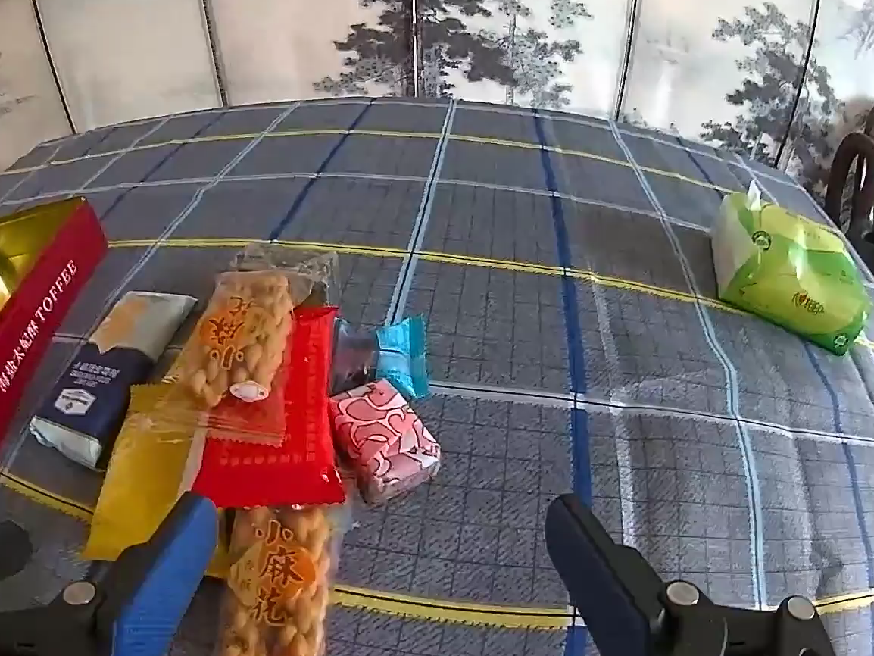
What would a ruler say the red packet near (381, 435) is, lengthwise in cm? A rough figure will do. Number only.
5

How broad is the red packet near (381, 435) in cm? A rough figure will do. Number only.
3

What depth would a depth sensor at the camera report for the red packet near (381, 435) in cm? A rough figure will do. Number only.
19

